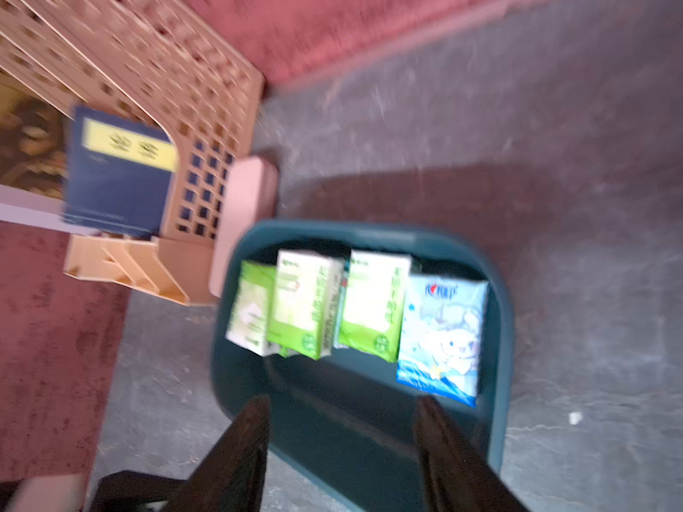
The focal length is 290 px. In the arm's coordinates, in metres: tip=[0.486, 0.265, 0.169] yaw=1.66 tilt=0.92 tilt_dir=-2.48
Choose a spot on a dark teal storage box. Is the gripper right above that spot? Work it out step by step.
Dark teal storage box: at (341, 404)
Spot straight below the gripper: (443, 377)
Offset right in the picture ~ -0.100 m
Offset up in the picture ~ -0.031 m
Picture right, in the arm's axes = (cos(yaw), sin(yaw)) = (cos(1.66), sin(1.66)) = (-0.089, 0.996)
Picture up, in the arm's axes = (-sin(yaw), cos(yaw)) = (-0.996, -0.089)
Move = offset right * picture right + offset up * picture up = -0.100 * (-0.089, 0.996) + (-0.031) * (-0.996, -0.089) = (0.040, -0.097) m
New position = tip + move = (0.486, 0.265) + (0.040, -0.097) = (0.526, 0.168) m
Length of the move = sqrt(0.040**2 + (-0.097)**2) = 0.105 m
Lined up (within 0.02 m)? 0.105 >= 0.02, so no
